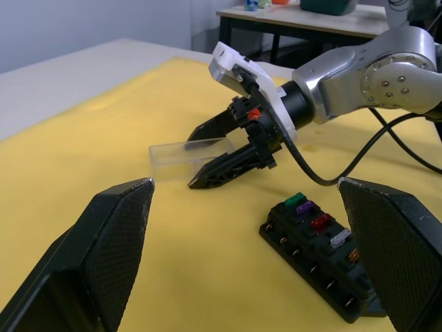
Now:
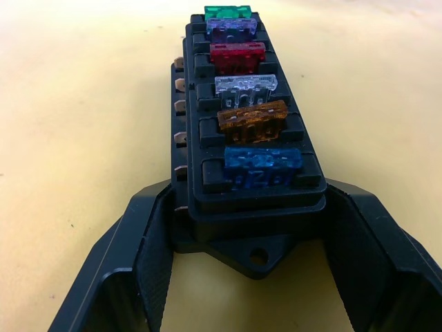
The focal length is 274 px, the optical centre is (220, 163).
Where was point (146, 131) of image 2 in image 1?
[247, 251]
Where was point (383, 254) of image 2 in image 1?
on the gripper
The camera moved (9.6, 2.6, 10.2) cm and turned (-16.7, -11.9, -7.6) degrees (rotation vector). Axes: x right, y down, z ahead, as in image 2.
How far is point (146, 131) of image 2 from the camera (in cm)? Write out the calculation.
In image 1: (247, 251)
Lens distortion: small
Corrected for the turn = (247, 251) rotated by (16.7, 11.9, 7.6) degrees = (297, 176)
Shift in x = 297 - 146 = 151 px
Pixels from centre = 297 - 220 = 77 px
Depth = (focal length * move right - pixels from centre * move ahead) / shift = (274 * 9.6 - 77 * 10.2) / 151 = (2630.4 - 785.4) / 151 = 1845 / 151 = 12.2 cm
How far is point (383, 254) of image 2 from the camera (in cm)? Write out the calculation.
In image 1: it moves with the camera, so can't triangulate
Depth ~ 5.8 cm
